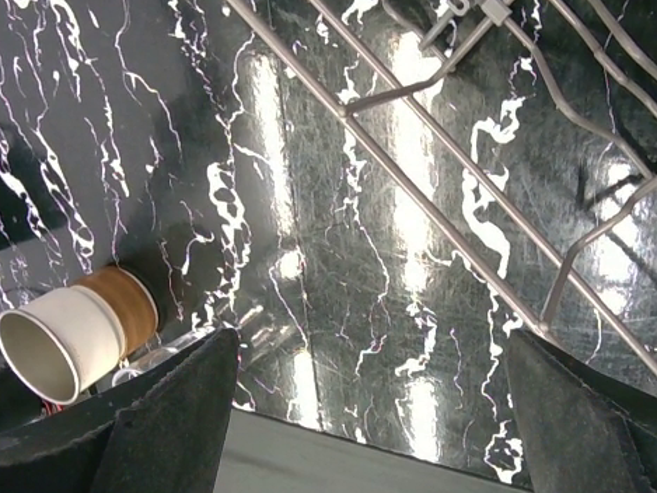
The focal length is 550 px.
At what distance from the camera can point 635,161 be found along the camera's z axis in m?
0.234

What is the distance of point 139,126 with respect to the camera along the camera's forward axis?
376mm

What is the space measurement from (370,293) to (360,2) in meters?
0.162

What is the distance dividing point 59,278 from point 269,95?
29.1 centimetres

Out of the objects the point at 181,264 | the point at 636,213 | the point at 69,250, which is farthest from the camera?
the point at 69,250

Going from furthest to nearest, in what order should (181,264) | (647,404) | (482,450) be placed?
(181,264), (482,450), (647,404)

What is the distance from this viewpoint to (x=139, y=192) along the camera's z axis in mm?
402

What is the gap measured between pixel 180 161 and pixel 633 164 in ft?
0.888

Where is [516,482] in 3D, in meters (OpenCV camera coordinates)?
(0.122, 0.153, 0.339)

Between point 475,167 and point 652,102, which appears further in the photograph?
point 475,167

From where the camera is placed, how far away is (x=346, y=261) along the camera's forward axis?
33.7 centimetres

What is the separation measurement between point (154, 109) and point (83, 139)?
0.256 feet

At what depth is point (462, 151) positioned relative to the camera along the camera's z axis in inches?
10.77

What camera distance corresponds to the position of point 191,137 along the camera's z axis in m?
0.358

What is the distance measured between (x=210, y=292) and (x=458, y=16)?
0.255 m

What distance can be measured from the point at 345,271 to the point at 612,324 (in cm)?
15.5

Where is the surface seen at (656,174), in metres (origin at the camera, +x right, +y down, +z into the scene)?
(0.146, -0.032, 0.232)

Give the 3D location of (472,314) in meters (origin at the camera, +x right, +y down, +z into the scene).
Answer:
(0.083, 0.039, 0.307)

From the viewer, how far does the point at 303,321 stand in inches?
14.72

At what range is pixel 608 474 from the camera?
0.262 feet

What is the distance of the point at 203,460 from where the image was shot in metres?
0.121

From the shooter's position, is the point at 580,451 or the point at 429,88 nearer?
the point at 580,451

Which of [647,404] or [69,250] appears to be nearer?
[647,404]
